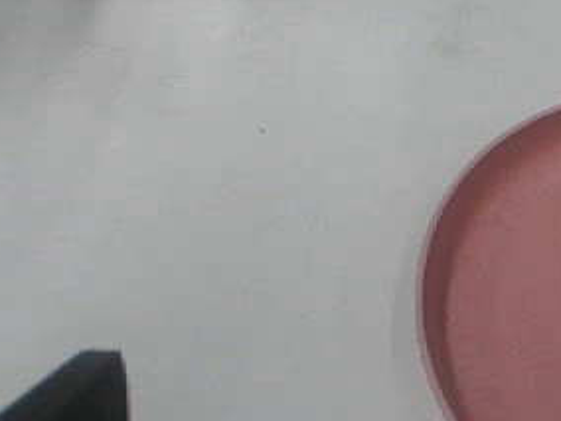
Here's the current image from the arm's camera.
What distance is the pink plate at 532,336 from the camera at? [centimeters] 38cm from the camera.
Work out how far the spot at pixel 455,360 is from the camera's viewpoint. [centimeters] The depth is 38cm.
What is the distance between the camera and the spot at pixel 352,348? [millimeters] About 399mm from the camera.
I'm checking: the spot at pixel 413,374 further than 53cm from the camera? nope
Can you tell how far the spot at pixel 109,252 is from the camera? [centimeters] The camera is 45cm from the spot at pixel 109,252.
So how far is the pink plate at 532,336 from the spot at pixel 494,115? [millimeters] That's roughly 124mm.
